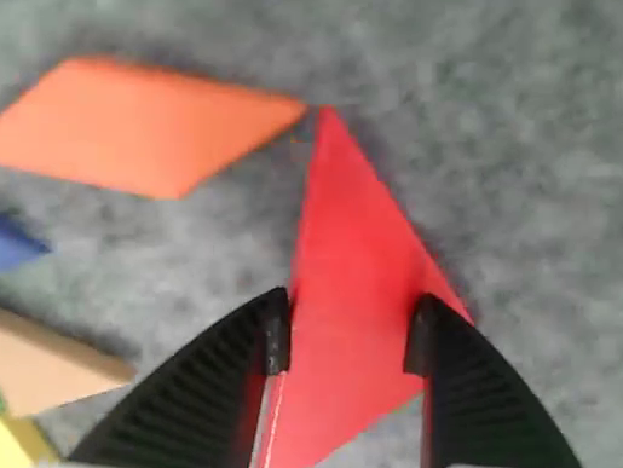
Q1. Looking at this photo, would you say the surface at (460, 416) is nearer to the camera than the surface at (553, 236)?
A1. Yes.

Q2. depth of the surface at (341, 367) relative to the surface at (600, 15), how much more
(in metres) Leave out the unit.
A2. 0.03

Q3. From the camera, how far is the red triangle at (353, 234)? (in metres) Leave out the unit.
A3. 0.11

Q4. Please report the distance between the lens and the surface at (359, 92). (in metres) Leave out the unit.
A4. 0.11

